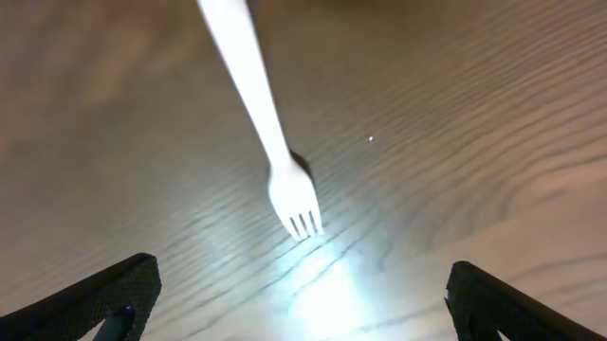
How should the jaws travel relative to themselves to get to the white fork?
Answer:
4.0 cm left, 7.8 cm up and 10.8 cm forward to get there.
